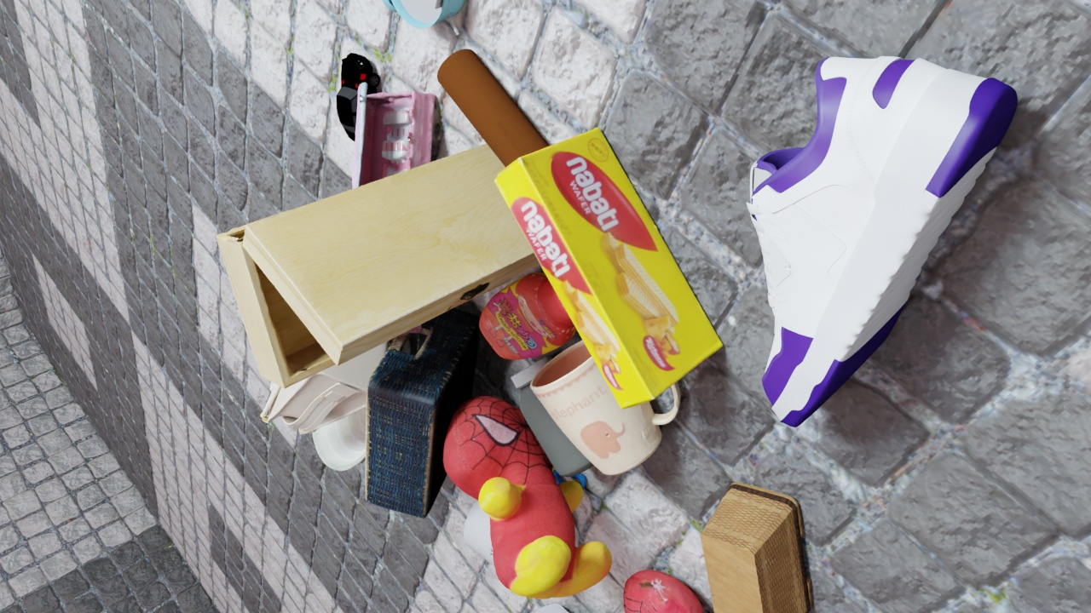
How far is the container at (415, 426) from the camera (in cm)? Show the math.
Edge pixels: (454, 308), (390, 509)
Physical size ≈ 22.3 cm
Size in the image = sqrt((454 - 390)^2 + (509 - 308)^2) = 211 px
Focal length ≈ 780 px
Distance = focal length * physical size / size in the image = 780 * 22.3 / 211 = 82.4 cm
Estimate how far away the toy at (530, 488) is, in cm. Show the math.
Edge pixels: (472, 398), (571, 595)
Physical size ≈ 21.3 cm
Size in the image = sqrt((571 - 472)^2 + (595 - 398)^2) = 220 px
Distance = focal length * physical size / size in the image = 780 * 21.3 / 220 = 75.5 cm
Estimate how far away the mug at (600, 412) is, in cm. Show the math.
Edge pixels: (562, 351), (656, 450)
Physical size ≈ 11.7 cm
Size in the image = sqrt((656 - 562)^2 + (450 - 351)^2) = 137 px
Distance = focal length * physical size / size in the image = 780 * 11.7 / 137 = 66.6 cm
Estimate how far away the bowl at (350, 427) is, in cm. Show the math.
Edge pixels: (365, 352), (343, 471)
Physical size ≈ 14.4 cm
Size in the image = sqrt((365 - 343)^2 + (471 - 352)^2) = 121 px
Distance = focal length * physical size / size in the image = 780 * 14.4 / 121 = 92.8 cm
